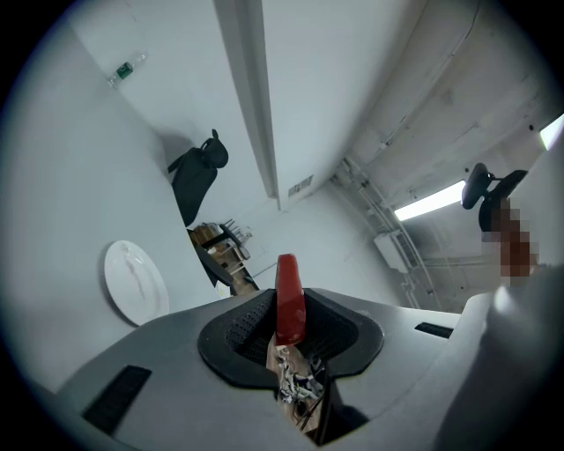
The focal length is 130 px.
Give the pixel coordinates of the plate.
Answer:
[134,283]

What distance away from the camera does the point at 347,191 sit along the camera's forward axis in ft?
9.710

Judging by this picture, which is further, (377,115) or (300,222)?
(300,222)

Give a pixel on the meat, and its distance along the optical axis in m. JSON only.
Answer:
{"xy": [288, 296], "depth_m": 0.090}

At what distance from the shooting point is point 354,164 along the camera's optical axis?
7.263ft

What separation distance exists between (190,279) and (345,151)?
2.713 meters

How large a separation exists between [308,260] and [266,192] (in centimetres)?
166.6

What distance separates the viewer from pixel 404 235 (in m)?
2.004

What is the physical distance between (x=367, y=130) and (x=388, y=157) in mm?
534

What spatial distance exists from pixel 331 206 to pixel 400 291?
112.51 inches

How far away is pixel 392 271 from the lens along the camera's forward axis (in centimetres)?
266.9

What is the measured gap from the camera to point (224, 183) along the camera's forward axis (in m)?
1.375

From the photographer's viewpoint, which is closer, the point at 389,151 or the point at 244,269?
the point at 389,151

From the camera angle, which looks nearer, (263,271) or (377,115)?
(377,115)

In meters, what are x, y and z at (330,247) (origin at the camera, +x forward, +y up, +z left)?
(2.836, -0.515, -1.014)

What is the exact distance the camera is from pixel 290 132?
106.8 cm

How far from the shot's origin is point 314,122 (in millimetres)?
1103

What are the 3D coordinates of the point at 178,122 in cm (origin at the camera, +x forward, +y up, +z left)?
(57.5, 62.6, 65.9)

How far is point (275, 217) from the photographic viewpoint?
116.77 inches
